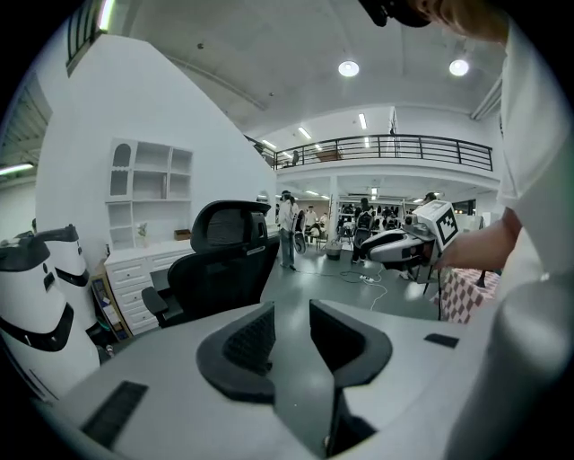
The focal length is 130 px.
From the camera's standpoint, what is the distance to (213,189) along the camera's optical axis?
5.777 ft

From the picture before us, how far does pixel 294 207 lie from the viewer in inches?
104.38

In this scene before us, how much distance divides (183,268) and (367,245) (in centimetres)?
43.6

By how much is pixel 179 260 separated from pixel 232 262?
6.45 inches

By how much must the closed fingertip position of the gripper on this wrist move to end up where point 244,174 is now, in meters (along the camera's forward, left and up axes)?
(2.159, 0.813, 1.039)

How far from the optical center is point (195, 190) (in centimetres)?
153.6

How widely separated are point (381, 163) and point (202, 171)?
414.0 centimetres

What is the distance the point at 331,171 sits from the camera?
398.6 cm

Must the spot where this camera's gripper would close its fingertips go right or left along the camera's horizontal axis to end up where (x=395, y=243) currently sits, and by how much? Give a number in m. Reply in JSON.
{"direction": "right", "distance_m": 0.186}

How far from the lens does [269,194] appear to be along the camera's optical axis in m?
2.946

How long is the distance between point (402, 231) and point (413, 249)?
0.244ft

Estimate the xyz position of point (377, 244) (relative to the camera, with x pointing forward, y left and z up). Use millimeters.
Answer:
(255, -185, -32)

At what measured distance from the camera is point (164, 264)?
971mm

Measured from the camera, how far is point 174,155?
1.261 meters

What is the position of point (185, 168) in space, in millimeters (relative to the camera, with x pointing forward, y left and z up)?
(1425, 1362, 800)

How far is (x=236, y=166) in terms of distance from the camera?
2.095m

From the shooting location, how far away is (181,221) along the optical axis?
4.931ft

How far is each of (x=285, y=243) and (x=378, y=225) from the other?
2.950m

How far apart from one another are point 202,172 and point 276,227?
71.28 inches

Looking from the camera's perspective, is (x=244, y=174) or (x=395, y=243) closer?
(x=395, y=243)

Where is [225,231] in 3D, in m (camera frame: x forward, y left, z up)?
(0.413, 0.205, -0.006)
